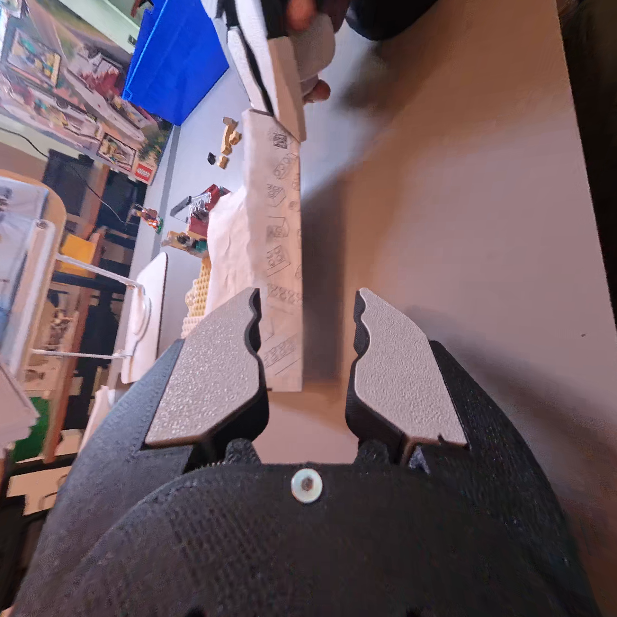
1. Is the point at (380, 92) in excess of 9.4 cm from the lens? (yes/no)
yes
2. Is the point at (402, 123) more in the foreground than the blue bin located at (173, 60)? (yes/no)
yes
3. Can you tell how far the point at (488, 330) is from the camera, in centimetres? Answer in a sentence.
Seen from the camera, the point at (488, 330) lies at a depth of 12.5 cm.
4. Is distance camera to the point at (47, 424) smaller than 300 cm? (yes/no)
yes
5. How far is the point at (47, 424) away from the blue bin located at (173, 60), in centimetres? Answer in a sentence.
A straight line from the point at (47, 424) to the blue bin located at (173, 60) would be 179.3 cm long.
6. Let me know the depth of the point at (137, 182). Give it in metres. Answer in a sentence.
From the viewpoint of this photo, the point at (137, 182) is 2.012 m away.
